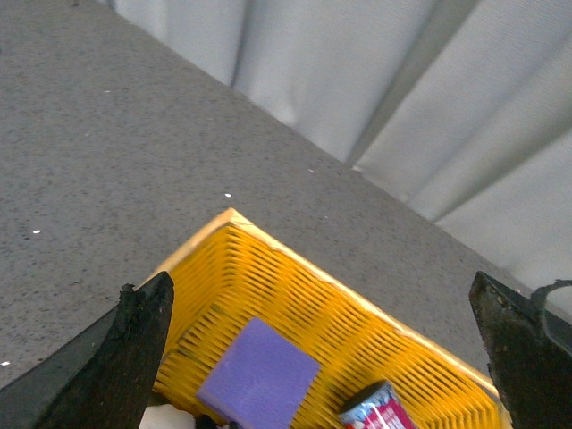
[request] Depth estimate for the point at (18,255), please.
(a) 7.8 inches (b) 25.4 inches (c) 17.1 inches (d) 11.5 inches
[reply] d
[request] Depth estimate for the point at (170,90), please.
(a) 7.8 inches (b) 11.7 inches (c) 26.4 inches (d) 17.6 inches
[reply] d
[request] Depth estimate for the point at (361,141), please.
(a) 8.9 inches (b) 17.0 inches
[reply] b
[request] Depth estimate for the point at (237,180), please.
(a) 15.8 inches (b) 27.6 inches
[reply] a
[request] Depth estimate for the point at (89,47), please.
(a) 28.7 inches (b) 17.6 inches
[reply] b
